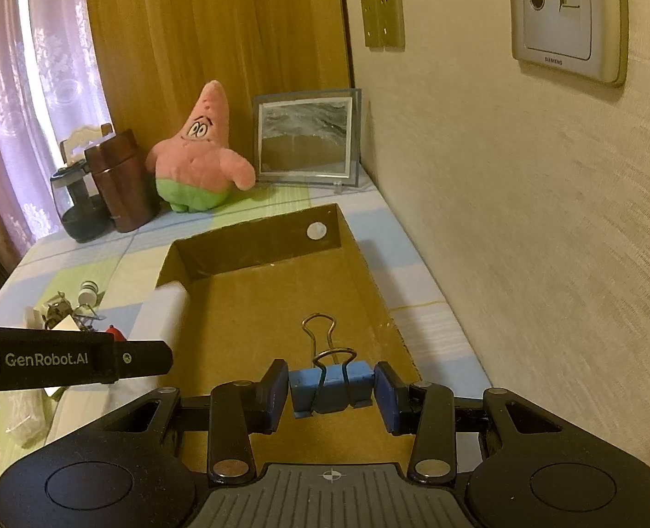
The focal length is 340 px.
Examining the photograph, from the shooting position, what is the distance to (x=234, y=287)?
16.21 inches

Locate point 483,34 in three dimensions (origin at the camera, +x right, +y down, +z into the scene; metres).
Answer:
(0.108, -0.161, 0.181)

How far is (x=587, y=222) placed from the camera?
0.446 feet

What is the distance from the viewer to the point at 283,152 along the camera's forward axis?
61.8cm

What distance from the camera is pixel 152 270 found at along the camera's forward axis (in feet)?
1.579

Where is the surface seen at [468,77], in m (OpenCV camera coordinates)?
(0.109, -0.146, 0.221)

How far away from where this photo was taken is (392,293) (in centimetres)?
37.7

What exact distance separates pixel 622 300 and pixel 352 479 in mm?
150

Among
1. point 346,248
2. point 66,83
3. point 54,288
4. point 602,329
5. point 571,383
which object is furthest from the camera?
point 66,83

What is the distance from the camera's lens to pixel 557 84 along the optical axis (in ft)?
0.431

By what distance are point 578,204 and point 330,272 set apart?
302mm

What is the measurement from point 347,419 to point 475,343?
14.0 centimetres

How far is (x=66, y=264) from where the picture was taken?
54.9cm

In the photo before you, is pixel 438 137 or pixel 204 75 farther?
pixel 204 75

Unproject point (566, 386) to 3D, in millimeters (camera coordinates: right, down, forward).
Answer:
(147, 72, 161)

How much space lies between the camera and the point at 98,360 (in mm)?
95

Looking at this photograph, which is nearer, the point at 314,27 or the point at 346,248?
the point at 346,248

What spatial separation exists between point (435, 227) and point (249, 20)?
1.706 feet

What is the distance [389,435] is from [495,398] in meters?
0.186

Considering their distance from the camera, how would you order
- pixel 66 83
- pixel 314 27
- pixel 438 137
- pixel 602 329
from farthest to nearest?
1. pixel 66 83
2. pixel 314 27
3. pixel 438 137
4. pixel 602 329

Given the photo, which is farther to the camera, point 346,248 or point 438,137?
point 346,248

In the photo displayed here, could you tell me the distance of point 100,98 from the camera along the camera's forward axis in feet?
3.808

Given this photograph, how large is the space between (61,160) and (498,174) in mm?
1850
